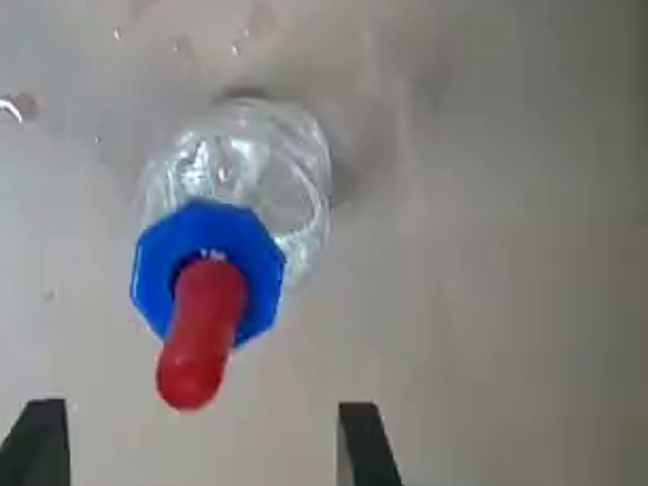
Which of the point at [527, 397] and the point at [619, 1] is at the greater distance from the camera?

point at [527, 397]

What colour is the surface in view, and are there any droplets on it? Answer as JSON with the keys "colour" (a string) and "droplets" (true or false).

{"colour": "grey", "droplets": true}

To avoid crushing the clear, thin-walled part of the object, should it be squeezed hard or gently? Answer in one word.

Gently

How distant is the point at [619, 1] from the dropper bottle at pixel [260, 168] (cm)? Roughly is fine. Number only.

13

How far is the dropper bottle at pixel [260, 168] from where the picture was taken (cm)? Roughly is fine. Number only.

22

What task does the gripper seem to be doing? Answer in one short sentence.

It seems to be reaching for a clear bottle with a blue and red top.

